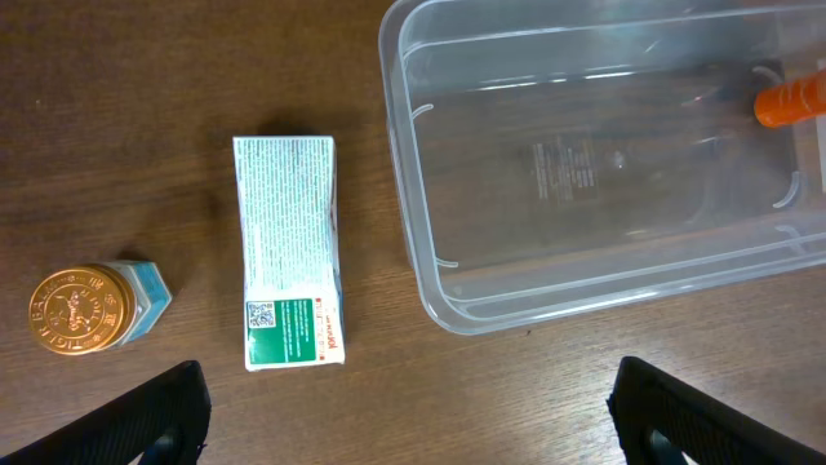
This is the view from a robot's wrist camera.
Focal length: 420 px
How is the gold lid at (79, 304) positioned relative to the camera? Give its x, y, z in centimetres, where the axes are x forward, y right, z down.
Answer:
(18.0, -14.6, 3.1)
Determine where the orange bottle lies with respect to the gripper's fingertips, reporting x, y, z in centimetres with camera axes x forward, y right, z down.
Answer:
(17.7, 24.8, -12.0)
